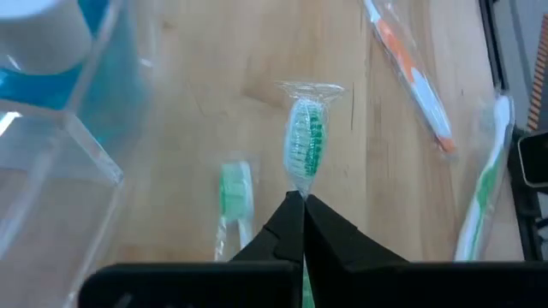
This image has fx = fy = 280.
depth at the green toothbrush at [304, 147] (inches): 5
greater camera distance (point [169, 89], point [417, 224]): point [417, 224]
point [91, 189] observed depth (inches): 5
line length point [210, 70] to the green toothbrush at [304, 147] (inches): 4
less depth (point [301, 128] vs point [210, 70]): point [301, 128]
